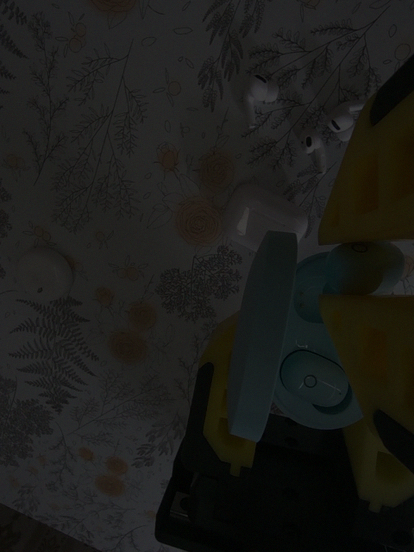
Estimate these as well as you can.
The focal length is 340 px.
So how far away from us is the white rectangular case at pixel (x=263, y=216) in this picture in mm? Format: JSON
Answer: {"value_mm": 240}
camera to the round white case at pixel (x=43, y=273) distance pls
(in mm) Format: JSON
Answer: {"value_mm": 292}
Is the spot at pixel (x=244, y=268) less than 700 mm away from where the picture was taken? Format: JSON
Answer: {"value": true}
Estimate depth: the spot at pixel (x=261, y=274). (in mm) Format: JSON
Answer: {"value_mm": 83}
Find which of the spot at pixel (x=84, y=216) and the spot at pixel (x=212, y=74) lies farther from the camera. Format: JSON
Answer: {"value": "spot at pixel (x=84, y=216)"}
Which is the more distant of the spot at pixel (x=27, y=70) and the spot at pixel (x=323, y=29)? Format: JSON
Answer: {"value": "spot at pixel (x=27, y=70)"}
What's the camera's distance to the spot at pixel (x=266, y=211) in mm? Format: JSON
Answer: {"value_mm": 239}
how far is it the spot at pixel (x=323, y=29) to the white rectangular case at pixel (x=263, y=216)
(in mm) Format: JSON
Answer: {"value_mm": 123}
